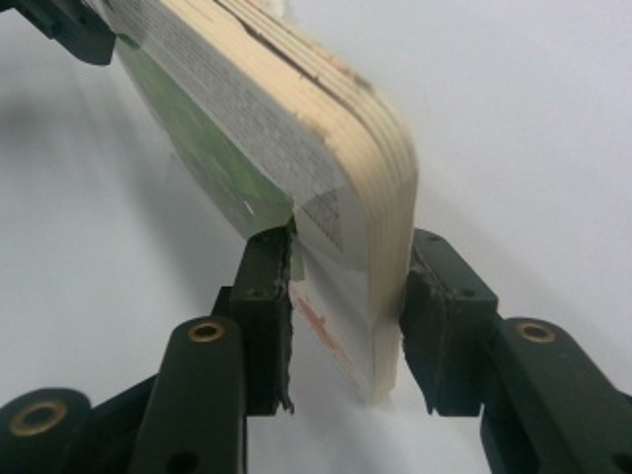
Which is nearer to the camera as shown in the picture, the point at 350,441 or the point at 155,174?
the point at 350,441

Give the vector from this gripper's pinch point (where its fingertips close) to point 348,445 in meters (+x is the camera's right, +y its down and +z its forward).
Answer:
(0.006, 0.065, 0.039)

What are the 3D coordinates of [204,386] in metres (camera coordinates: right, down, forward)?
(-0.016, 0.021, 0.060)

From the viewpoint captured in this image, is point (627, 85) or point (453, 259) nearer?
point (453, 259)

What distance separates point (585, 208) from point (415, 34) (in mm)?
161

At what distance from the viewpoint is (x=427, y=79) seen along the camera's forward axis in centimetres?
25.7

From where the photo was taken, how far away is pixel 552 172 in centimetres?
20.7

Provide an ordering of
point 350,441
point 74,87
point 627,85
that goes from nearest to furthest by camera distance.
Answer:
point 350,441
point 627,85
point 74,87

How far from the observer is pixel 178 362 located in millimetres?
64

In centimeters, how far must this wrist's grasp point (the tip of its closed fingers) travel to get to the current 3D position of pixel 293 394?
7.4

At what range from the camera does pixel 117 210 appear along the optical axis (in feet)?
0.75

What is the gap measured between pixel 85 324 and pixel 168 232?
0.06 meters

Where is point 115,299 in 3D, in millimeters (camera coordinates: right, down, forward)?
(-94, 29, 198)

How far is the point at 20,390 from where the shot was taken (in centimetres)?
17.8

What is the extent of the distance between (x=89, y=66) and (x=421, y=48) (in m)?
0.24

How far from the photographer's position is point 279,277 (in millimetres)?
83

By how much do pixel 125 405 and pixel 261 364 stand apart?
0.075ft

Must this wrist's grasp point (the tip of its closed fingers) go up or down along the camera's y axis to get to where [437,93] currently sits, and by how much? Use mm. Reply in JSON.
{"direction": "up", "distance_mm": 91}

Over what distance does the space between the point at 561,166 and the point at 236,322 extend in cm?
19.5

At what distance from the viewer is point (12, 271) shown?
215 millimetres

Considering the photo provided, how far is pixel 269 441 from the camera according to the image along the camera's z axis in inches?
6.12

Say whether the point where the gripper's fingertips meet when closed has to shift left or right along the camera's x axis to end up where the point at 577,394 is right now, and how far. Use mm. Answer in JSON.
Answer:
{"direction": "right", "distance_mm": 29}

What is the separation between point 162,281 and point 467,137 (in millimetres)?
170

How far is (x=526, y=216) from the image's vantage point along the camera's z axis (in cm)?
19.5

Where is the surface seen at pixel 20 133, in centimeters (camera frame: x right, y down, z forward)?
(-19.9, -7.0, 28.1)

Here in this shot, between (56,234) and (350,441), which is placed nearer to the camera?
(350,441)

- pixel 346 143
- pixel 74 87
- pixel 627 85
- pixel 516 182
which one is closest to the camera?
pixel 346 143
